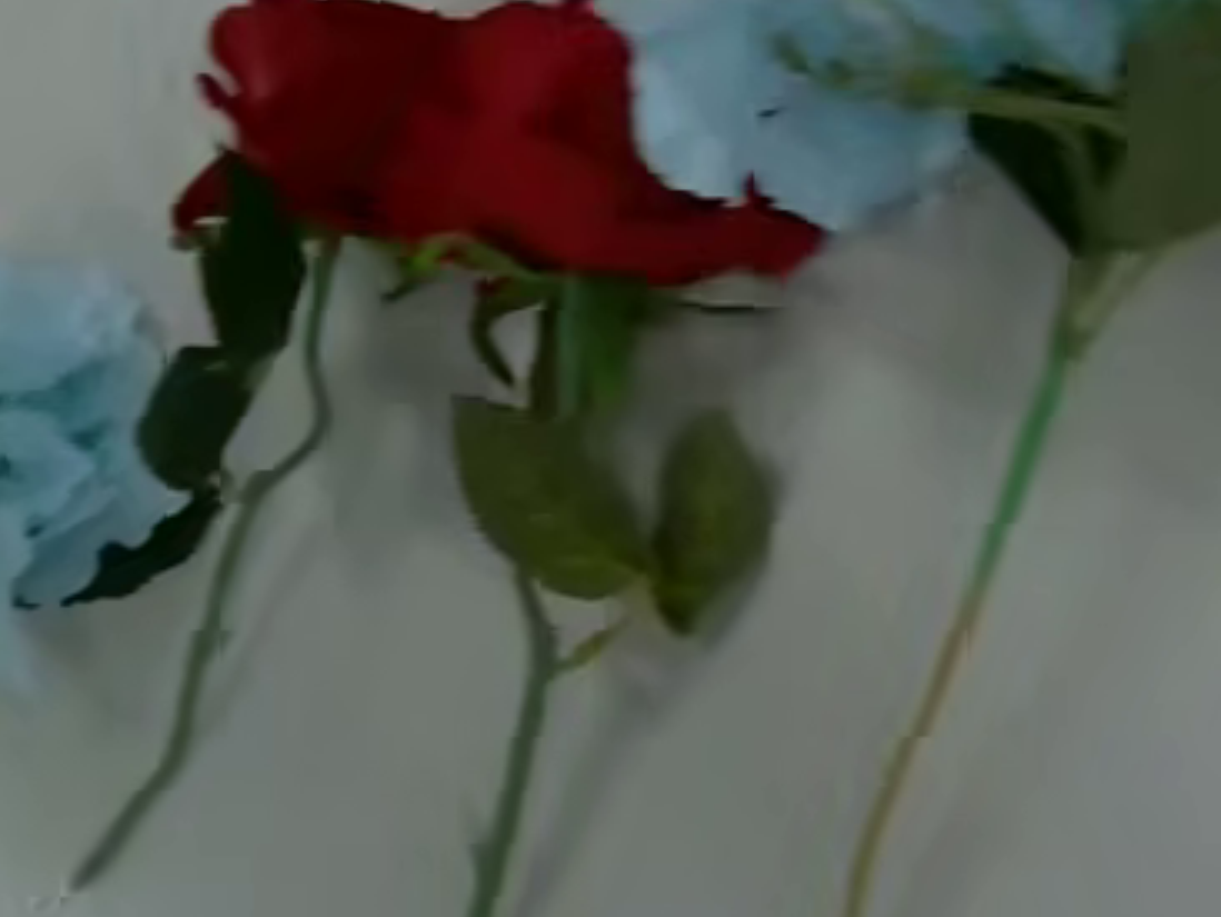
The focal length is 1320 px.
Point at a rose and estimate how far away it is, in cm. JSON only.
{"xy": [525, 128], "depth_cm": 26.6}
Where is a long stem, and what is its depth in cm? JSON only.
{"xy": [248, 505], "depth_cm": 40.4}
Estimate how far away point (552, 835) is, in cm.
31.8
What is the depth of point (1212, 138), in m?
0.201
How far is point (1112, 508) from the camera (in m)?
0.251
